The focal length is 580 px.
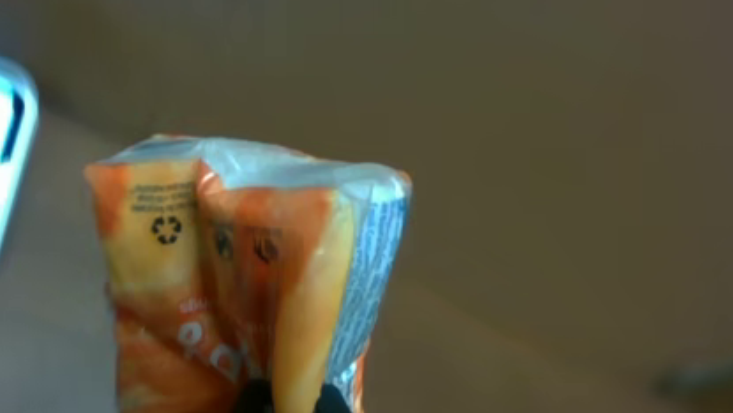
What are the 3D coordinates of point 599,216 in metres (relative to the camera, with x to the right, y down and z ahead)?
(0.184, 0.008, 0.481)

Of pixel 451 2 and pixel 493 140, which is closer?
pixel 451 2

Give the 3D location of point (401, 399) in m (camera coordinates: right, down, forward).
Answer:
(0.028, 0.162, 0.487)

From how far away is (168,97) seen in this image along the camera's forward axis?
427 millimetres

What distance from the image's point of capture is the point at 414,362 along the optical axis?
51.1 cm

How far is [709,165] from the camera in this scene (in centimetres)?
42.5

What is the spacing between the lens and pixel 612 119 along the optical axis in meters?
0.400

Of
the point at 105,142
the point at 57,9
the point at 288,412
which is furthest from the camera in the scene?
the point at 105,142

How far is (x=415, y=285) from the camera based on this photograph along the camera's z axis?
0.552 meters

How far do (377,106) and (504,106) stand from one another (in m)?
0.086

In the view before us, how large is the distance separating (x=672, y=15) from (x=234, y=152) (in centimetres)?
31.3

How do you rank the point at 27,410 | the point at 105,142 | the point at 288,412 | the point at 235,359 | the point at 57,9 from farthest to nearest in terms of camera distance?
the point at 105,142, the point at 57,9, the point at 27,410, the point at 235,359, the point at 288,412

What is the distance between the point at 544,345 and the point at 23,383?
0.486m

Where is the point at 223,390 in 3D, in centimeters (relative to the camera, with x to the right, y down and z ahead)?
(-2.6, 3.4, 10.3)

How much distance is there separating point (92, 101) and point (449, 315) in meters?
0.372

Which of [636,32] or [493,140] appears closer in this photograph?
[636,32]

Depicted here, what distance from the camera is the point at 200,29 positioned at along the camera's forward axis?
371mm

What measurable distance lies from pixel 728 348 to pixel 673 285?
0.485ft

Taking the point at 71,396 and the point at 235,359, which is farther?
the point at 71,396

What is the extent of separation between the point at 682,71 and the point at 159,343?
0.360 m

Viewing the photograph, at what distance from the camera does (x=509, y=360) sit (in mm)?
579

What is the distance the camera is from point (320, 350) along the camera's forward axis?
0.271 ft

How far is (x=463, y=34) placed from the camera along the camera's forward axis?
1.166 ft
